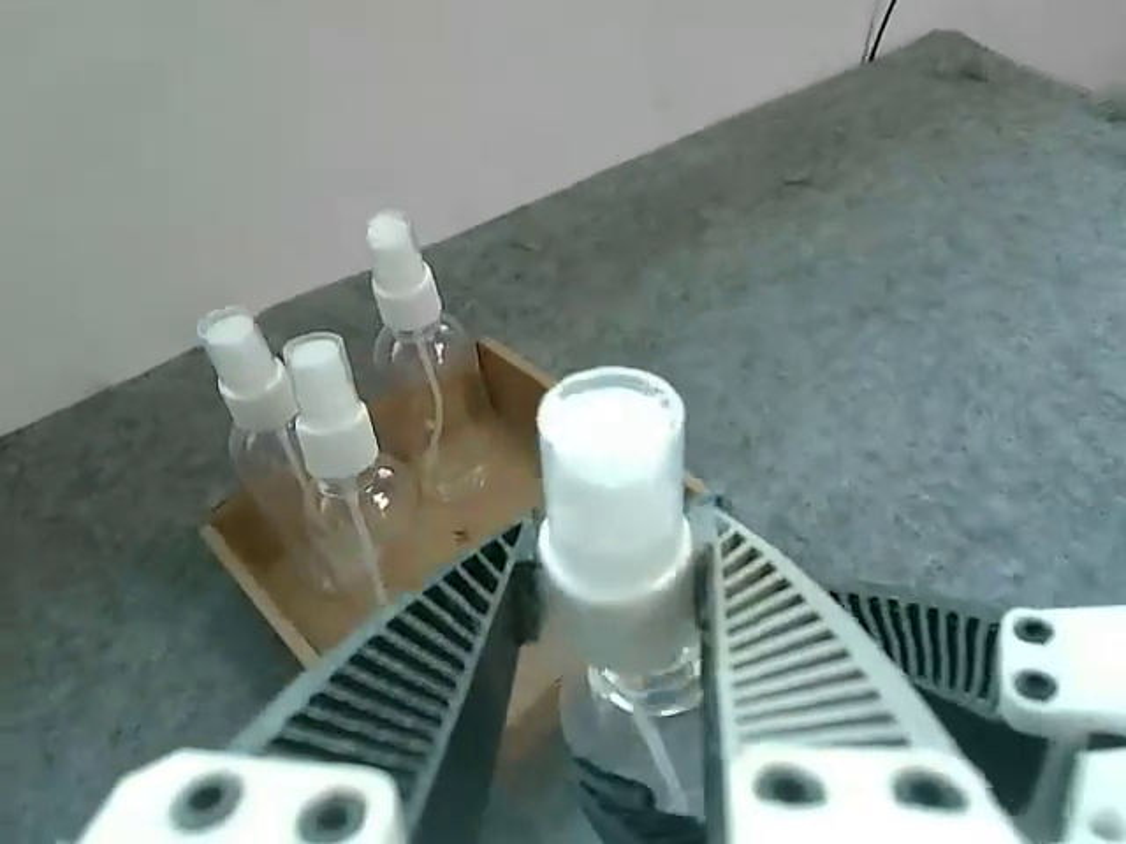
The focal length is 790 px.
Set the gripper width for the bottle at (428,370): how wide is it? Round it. about 4 centimetres
